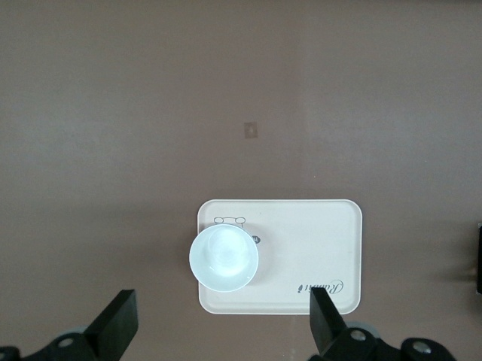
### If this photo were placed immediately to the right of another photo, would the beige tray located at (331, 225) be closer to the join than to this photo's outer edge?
no

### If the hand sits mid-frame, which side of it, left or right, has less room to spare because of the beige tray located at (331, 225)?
right

